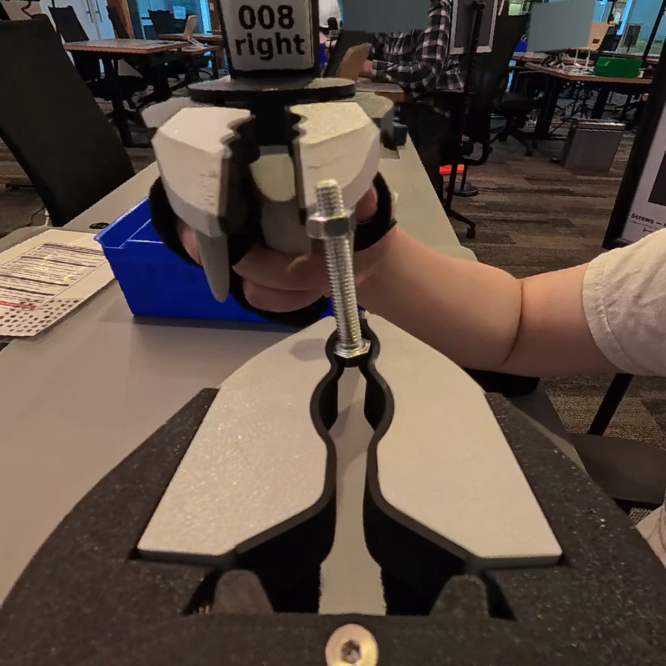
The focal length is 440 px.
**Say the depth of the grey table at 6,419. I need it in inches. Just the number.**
15.9

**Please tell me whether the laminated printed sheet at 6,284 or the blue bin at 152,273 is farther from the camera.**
laminated printed sheet

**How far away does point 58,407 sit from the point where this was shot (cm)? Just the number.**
41.8

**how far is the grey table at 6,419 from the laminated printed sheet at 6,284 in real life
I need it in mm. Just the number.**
279

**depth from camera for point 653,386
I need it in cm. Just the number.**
151.3

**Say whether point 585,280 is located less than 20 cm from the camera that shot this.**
No.

